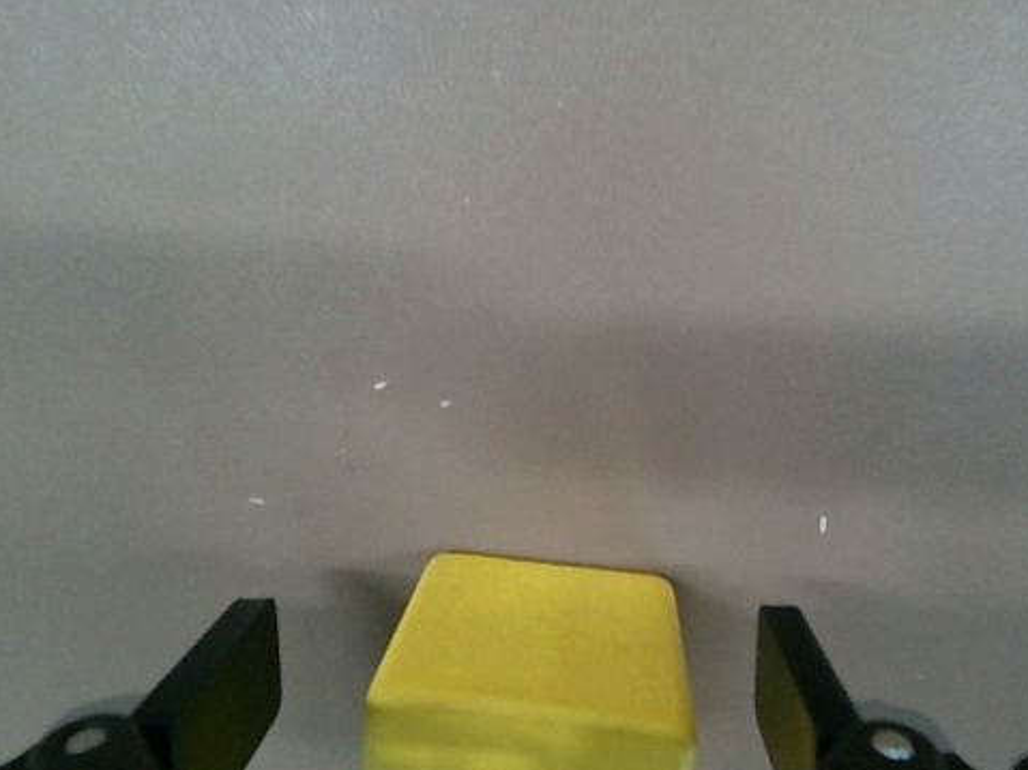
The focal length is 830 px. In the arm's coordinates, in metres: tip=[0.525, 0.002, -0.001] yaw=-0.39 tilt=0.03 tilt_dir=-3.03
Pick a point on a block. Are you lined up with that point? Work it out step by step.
Block: pixel (533, 685)
Going straight down, the gripper lands at: (525, 627)
Offset right in the picture ≈ 0.005 m
Offset up in the picture ≈ 0.013 m (measured in the arm's xy plane; from this camera angle, the point appears below the landing spot)
Picture right, in the arm's axes = (cos(yaw), sin(yaw)) = (cos(-0.39), sin(-0.39)) = (0.925, -0.380)
Picture up, in the arm's axes = (-sin(yaw), cos(yaw)) = (0.380, 0.925)
Move = offset right × picture right + offset up × picture up = 0.005 × (0.925, -0.380) + 0.013 × (0.380, 0.925) = (0.010, 0.010) m
Target = tip + move = (0.525, 0.002) + (0.010, 0.010) = (0.535, 0.012) m
Length of the move = √(0.010² + 0.010²) = 0.014 m
Lined up (within 0.02 m)? 0.014 < 0.02, so yes
